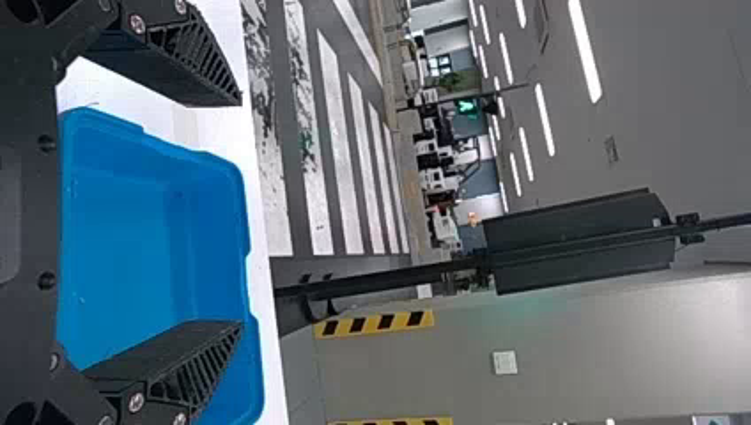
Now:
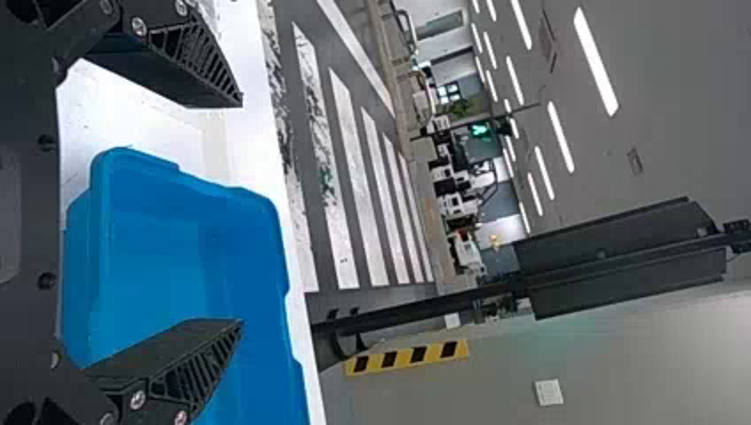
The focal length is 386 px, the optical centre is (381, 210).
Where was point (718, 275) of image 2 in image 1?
[666, 263]
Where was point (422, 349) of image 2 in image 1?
[389, 317]
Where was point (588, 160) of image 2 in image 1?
[569, 145]
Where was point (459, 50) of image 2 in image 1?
[454, 21]
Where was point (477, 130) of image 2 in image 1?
[463, 106]
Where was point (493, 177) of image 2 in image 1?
[476, 155]
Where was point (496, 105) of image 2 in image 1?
[486, 82]
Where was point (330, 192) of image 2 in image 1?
[310, 158]
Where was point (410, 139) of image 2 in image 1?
[396, 110]
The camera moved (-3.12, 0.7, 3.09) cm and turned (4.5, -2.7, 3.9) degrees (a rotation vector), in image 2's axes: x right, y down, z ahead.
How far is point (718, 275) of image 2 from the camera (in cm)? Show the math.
Match in image 1: (666, 263)
Lens distortion: small
Without the rotation = (666, 263) rotated by (-4.5, 2.7, -3.9) degrees = (703, 276)
Disparity in x = 703 − 718 = -15 px
Pixels from centre = 703 − 381 = 322 px
Depth = (focal length × move right − pixels from centre × move ahead) / disparity = (386 × (-3.12) − 322 × 3.09) / (-15) = (-1204.32 − 994.98) / (-15) = -2199.3 / (-15) = 146.6 cm
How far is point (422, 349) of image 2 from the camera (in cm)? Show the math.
Match in image 1: (389, 317)
Lens distortion: small
Without the rotation = (389, 317) rotated by (-4.5, 2.7, -3.9) degrees = (416, 349)
Disparity in x = 416 − 422 = -6 px, too small to triangulate
Depth by eye ≈ 233.9 cm
